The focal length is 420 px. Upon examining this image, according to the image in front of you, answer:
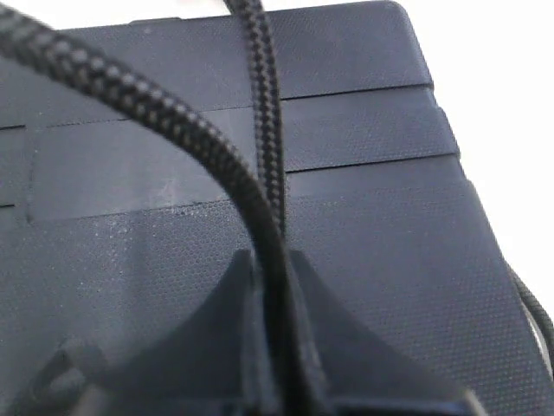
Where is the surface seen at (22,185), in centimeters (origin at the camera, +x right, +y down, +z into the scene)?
(-10.1, -0.1, 17.2)

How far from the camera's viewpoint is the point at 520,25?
0.301 metres

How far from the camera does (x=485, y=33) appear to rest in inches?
11.69

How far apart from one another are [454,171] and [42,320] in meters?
0.165

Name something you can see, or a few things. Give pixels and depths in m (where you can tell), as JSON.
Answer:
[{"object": "cord", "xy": [260, 130]}, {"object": "case lid", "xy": [372, 173], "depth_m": 0.176}]

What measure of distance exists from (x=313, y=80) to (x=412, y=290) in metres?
0.101

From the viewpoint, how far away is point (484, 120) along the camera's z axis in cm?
26.4

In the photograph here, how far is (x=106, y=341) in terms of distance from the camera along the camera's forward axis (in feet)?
0.483

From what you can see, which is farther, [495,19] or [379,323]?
[495,19]

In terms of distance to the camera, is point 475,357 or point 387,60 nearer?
point 475,357

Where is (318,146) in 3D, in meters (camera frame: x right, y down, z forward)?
(0.019, -0.018, 0.181)

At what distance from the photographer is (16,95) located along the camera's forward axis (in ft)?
0.631

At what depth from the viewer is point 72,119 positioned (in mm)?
187

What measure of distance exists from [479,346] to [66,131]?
18.1 centimetres

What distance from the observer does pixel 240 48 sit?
20.0cm

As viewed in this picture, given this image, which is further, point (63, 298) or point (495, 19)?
point (495, 19)

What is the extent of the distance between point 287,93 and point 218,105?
0.032m

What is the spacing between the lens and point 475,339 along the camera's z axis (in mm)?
148
